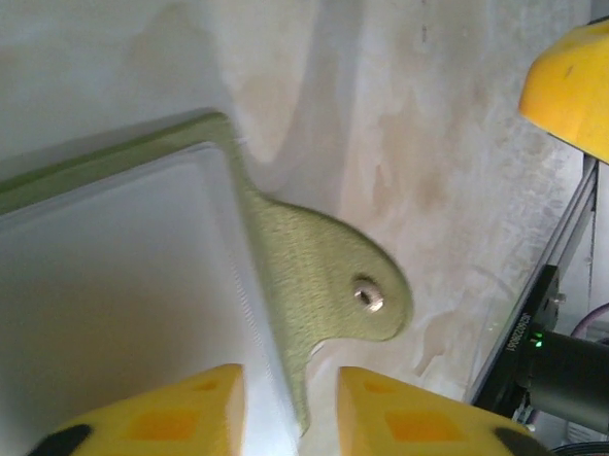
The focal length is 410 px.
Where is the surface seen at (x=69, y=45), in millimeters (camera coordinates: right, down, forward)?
(-43, -33, 72)

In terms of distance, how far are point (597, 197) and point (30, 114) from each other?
626 mm

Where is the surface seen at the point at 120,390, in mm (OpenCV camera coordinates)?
(-41, 36, 86)

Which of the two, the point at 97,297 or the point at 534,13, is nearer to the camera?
the point at 97,297

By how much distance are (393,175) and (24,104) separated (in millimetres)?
124

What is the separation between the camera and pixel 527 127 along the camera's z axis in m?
0.282

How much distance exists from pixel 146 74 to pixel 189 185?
0.082 feet

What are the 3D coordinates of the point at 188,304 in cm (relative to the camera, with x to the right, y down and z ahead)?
(-2.8, 1.9, 9.7)

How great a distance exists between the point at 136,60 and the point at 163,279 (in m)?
0.047

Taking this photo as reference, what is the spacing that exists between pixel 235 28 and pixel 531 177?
27.9 centimetres

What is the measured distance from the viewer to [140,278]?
87 millimetres

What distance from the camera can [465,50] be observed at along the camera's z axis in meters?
0.195

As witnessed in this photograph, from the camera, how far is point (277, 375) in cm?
12.4

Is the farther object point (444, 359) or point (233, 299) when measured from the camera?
point (444, 359)

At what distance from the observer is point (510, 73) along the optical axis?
9.66 inches

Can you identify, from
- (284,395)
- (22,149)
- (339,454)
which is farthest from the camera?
(339,454)

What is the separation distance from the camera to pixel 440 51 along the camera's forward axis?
0.580ft

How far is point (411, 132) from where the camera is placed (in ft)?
0.548

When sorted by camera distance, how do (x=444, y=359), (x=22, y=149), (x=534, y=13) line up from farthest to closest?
(x=534, y=13), (x=444, y=359), (x=22, y=149)

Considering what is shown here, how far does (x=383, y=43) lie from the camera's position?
145 mm

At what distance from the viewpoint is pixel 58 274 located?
7.5 cm

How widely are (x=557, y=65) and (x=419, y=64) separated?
0.058 meters

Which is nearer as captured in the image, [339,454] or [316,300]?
[316,300]
